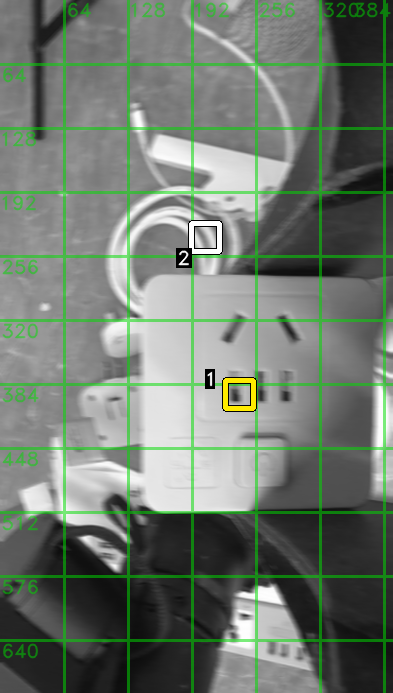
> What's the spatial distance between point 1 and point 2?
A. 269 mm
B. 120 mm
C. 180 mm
A. 269 mm
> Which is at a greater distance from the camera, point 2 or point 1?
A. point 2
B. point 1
A. point 2
